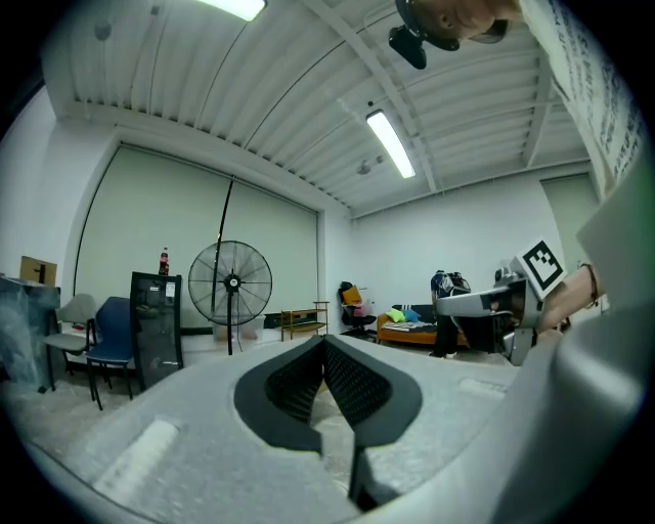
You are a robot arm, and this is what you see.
the depth at the point at (x=442, y=186) in m?
Answer:
2.23 meters
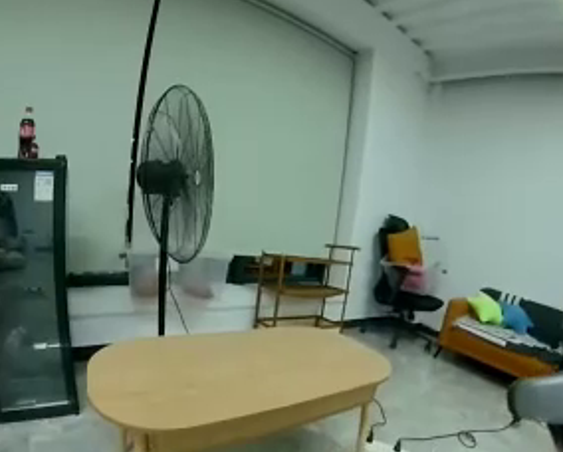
the depth at the point at (x=78, y=419) in m?
Answer:
0.90 meters
